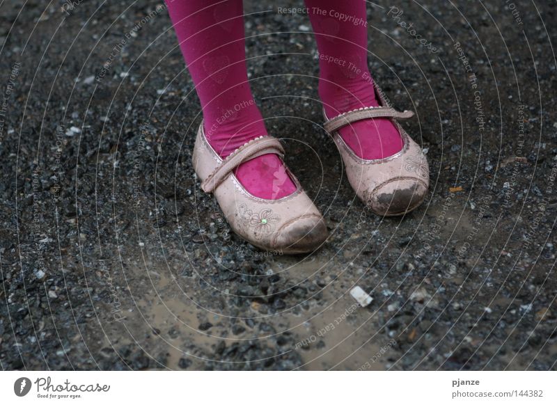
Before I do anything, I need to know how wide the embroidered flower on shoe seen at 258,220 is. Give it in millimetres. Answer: 25 mm
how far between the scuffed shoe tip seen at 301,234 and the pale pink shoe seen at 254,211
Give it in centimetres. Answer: 5.1 cm
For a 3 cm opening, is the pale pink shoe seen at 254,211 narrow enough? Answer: no
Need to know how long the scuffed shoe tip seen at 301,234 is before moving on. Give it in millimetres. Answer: 49 mm
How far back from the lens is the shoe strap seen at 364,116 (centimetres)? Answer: 86.0 cm
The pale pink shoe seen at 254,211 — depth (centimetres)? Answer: 81.7 cm
